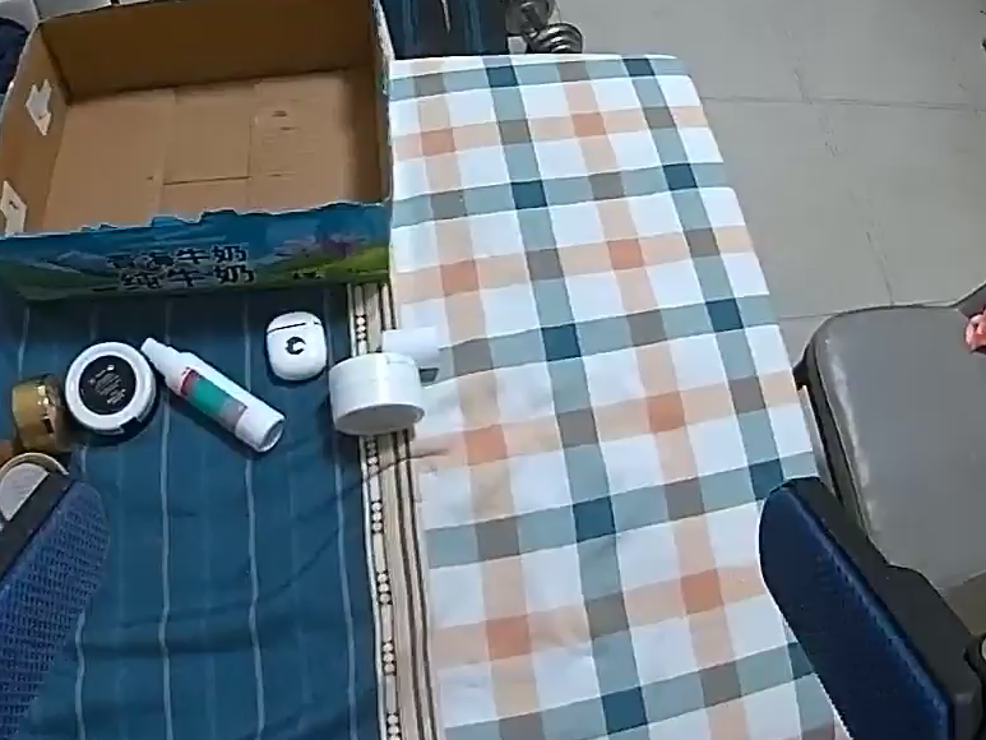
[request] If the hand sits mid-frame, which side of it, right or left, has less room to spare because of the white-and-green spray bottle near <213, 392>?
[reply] Left
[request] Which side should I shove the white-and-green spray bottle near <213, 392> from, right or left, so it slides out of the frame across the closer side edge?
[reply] Right
